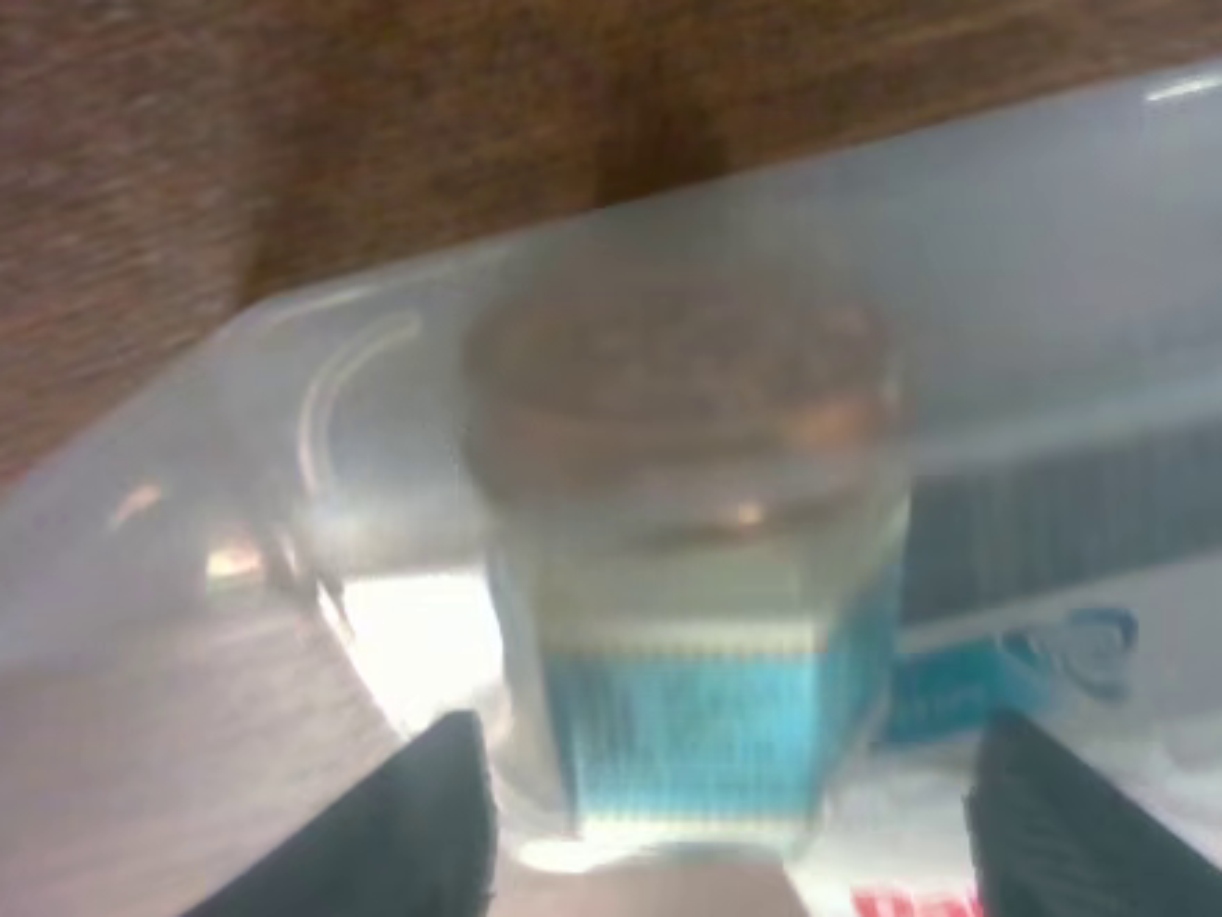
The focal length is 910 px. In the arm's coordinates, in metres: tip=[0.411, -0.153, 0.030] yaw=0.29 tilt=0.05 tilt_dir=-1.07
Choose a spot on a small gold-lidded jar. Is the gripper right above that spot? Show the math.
Small gold-lidded jar: at (687, 395)
Where the gripper would land: (733, 558)
Gap right in the picture ≈ -0.007 m
Gap up in the picture ≈ 0.026 m
Picture right, in the arm's axes = (cos(yaw), sin(yaw)) = (cos(0.29), sin(0.29)) = (0.958, 0.286)
Picture up, in the arm's axes = (-sin(yaw), cos(yaw)) = (-0.286, 0.958)
Move = gap right · picture right + gap up · picture up = -0.007 · (0.958, 0.286) + 0.026 · (-0.286, 0.958) = (-0.014, 0.023) m
Target = tip + move = (0.411, -0.153) + (-0.014, 0.023) = (0.397, -0.130) m
Distance to move = √((-0.014)² + 0.023²) = 0.027 m
Lined up (within 0.02 m)? 0.027 ≥ 0.02, so no
